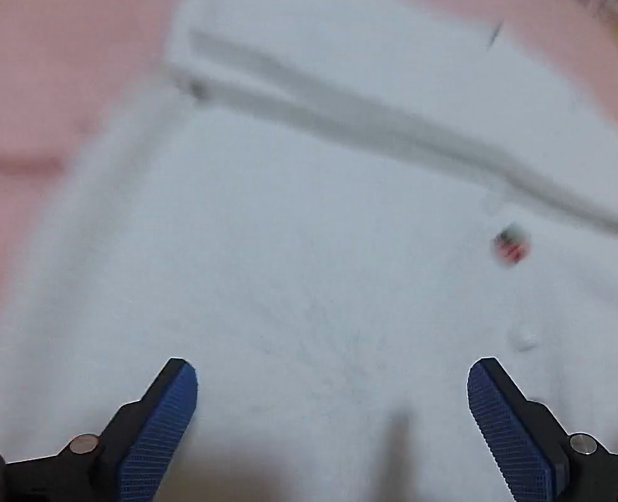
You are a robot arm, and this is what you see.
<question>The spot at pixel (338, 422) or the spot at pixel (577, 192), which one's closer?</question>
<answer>spot at pixel (338, 422)</answer>
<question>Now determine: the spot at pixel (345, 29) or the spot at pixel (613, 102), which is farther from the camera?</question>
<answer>spot at pixel (613, 102)</answer>
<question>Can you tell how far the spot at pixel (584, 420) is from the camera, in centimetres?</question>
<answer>17.4</answer>
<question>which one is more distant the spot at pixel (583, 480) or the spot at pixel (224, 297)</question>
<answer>spot at pixel (224, 297)</answer>
